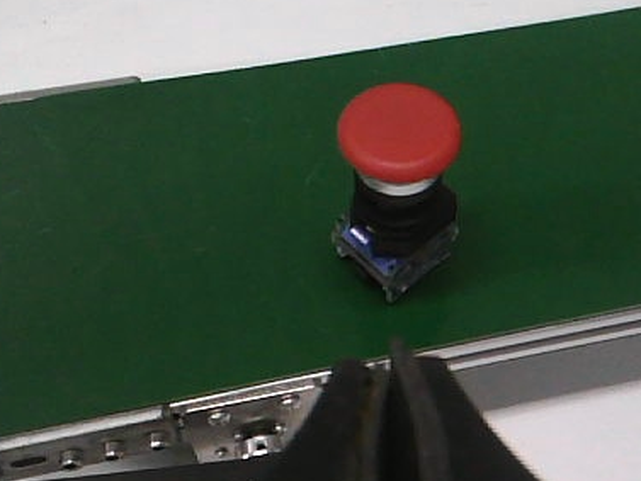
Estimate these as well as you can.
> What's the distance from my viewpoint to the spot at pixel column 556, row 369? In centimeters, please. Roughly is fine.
roughly 33 centimeters
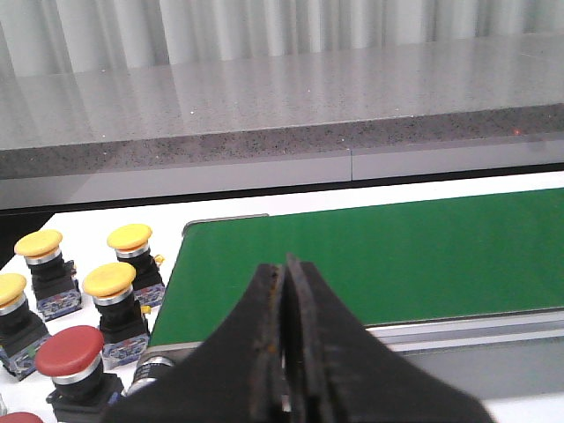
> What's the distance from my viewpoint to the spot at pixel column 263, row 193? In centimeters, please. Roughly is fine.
roughly 61 centimeters
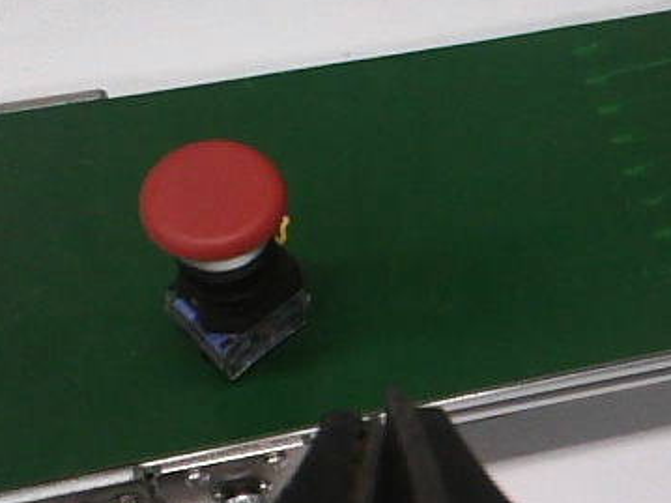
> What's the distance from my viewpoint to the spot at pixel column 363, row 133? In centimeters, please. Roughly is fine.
roughly 35 centimeters
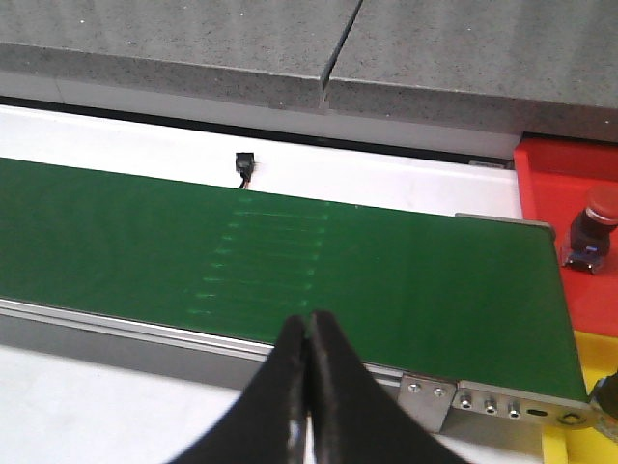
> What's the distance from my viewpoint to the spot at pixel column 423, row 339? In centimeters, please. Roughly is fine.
roughly 31 centimeters
